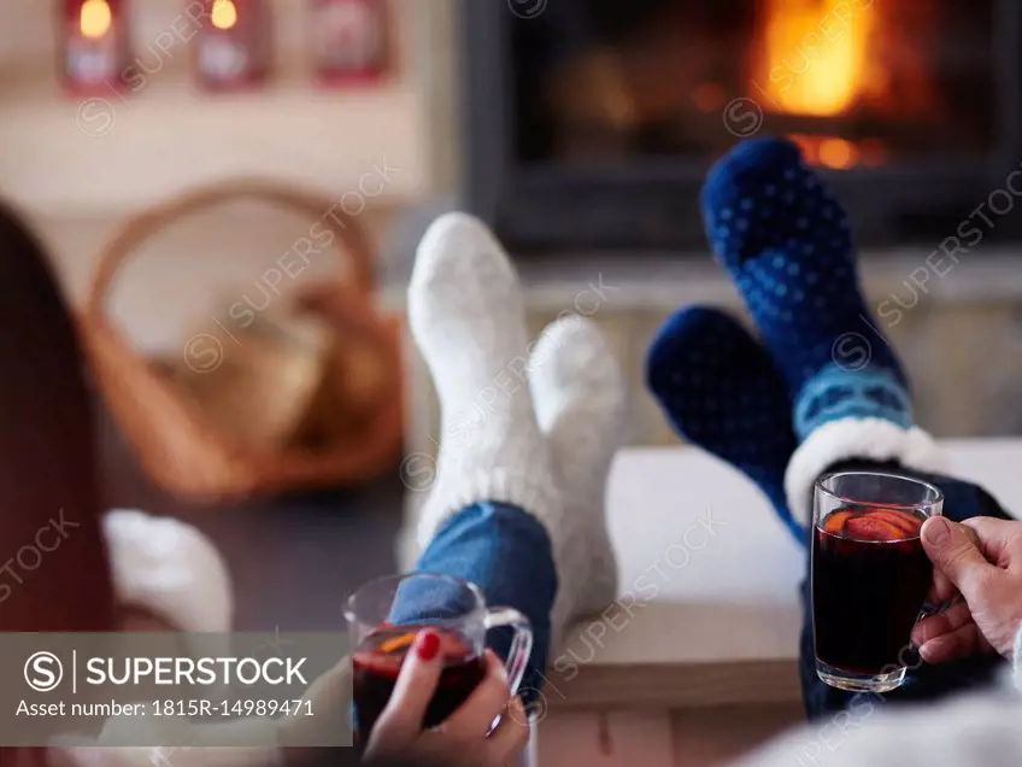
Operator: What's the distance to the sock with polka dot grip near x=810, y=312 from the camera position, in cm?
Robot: approx. 143.6 cm
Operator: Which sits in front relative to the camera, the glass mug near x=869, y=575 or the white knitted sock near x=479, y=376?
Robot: the glass mug
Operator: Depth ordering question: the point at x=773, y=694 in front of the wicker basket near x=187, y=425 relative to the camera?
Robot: yep
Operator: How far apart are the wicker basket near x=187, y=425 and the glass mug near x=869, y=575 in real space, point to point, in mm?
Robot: approx. 1259 mm
